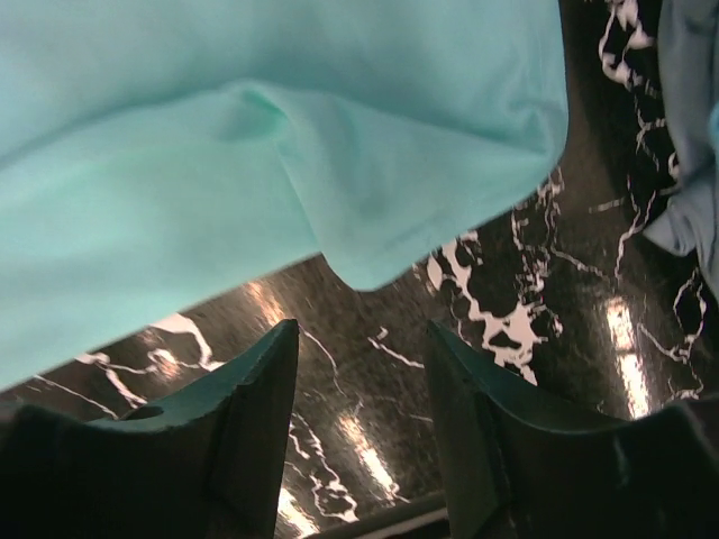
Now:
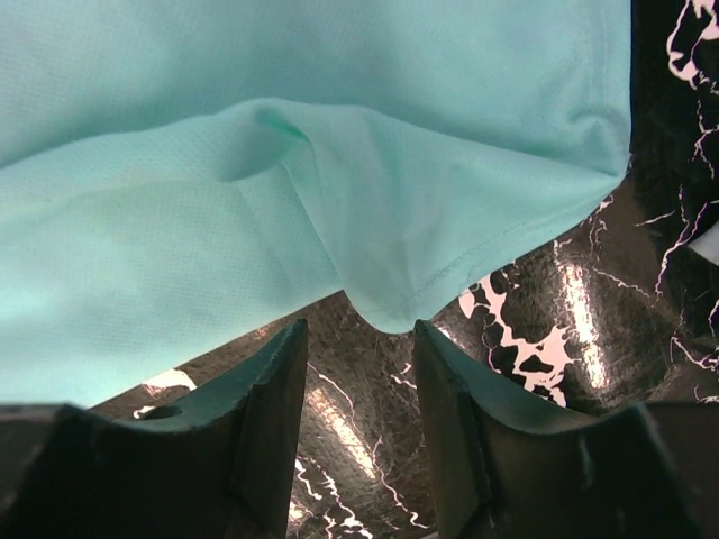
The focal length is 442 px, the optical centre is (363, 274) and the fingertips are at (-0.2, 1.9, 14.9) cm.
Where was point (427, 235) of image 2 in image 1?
[387, 202]
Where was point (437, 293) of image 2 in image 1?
[399, 255]
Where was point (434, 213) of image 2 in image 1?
[395, 186]
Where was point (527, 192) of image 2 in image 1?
[475, 169]
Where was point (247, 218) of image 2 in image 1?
[243, 184]
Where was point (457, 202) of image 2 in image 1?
[416, 177]
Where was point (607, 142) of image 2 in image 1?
[542, 128]
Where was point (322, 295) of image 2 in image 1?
[305, 257]
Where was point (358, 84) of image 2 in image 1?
[333, 73]
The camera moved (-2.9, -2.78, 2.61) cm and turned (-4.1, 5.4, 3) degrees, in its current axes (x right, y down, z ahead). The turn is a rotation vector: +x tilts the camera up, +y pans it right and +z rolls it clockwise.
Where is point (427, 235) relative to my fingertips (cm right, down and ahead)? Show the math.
Match in image 1: (387, 202)
Lens distortion: small
Corrected for the turn = (387, 202) rotated by (4.1, -5.4, -3) degrees = (341, 169)
Shift in x = 341 - 427 = -86 px
Pixels from centre = 341 - 363 = -22 px
Depth = (focal length * move right - pixels from centre * move ahead) / shift = (442 * (-2.9) - (-22) * 2.61) / (-86) = (-1281.8 - (-57.42)) / (-86) = -1224.38 / (-86) = 14.2 cm
Right of the camera = (x - centre x) * depth / focal length = (427 - 363) * 14.2 / 442 = 2.1 cm
Down from the camera = (y - centre y) * depth / focal length = (235 - 274) * 14.2 / 442 = -1.3 cm
Offset = (right, down, depth) - fingertips = (2.1, -1.3, 14.2) - (-0.2, 1.9, 14.9) = (2.3, -3.2, -0.7) cm
Between the fingers? no
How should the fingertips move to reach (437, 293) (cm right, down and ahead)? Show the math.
Match in image 1: (399, 255)
Lens distortion: small
Corrected for the turn = (399, 255) rotated by (4.1, -5.4, -3) degrees = (355, 222)
Shift in x = 355 - 437 = -82 px
Pixels from centre = 355 - 363 = -8 px
Depth = (focal length * move right - pixels from centre * move ahead) / shift = (442 * (-2.9) - (-8) * 2.61) / (-82) = (-1281.8 - (-20.88)) / (-82) = -1260.92 / (-82) = 15.4 cm
Right of the camera = (x - centre x) * depth / focal length = (437 - 363) * 15.4 / 442 = 2.6 cm
Down from the camera = (y - centre y) * depth / focal length = (293 - 274) * 15.4 / 442 = 0.7 cm
Offset = (right, down, depth) - fingertips = (2.6, 0.7, 15.4) - (-0.2, 1.9, 14.9) = (2.8, -1.2, 0.5) cm
Between the fingers? maybe
